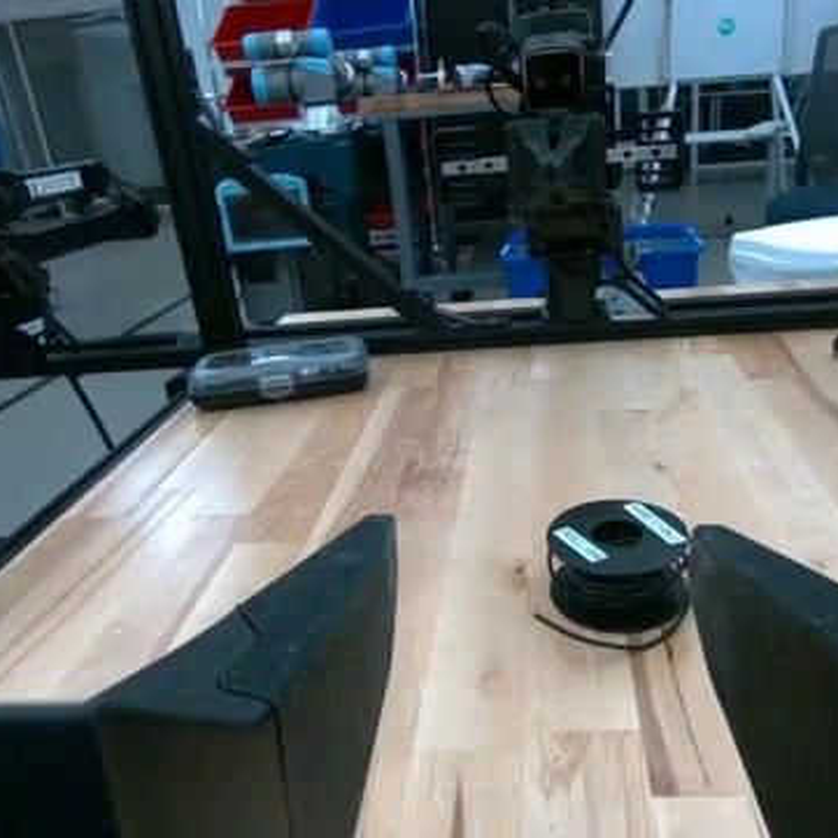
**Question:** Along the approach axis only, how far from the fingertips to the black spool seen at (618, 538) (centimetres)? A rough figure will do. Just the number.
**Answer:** 23

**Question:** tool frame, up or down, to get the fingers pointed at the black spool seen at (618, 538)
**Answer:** down

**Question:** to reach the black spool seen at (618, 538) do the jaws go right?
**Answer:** yes

